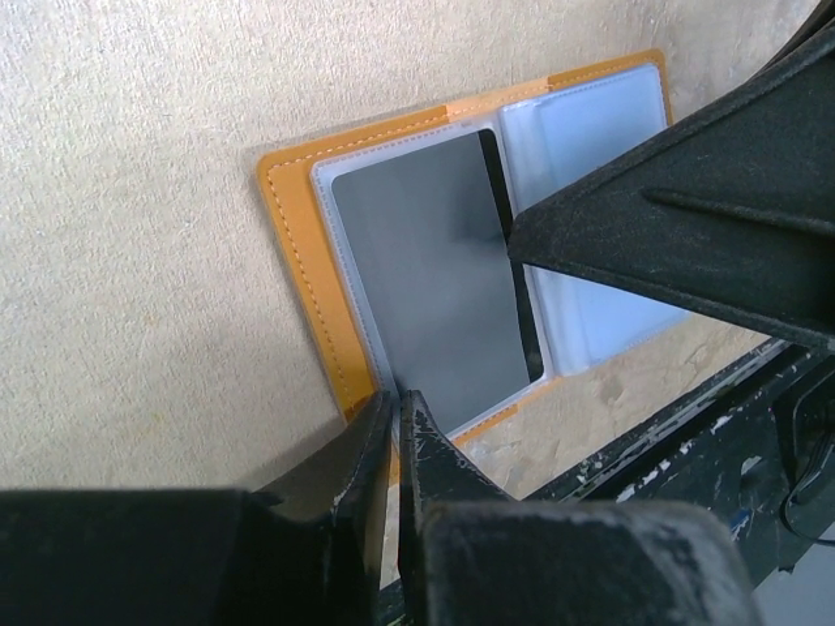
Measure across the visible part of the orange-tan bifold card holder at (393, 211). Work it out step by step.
Physical size ≈ 9.9 cm
Opposite edges: (455, 100), (535, 389)
Size in pixels = √((535 − 455)² + (389 − 100)²) = 300 px
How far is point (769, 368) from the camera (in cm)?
26.5
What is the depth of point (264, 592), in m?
0.035
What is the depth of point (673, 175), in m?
0.119
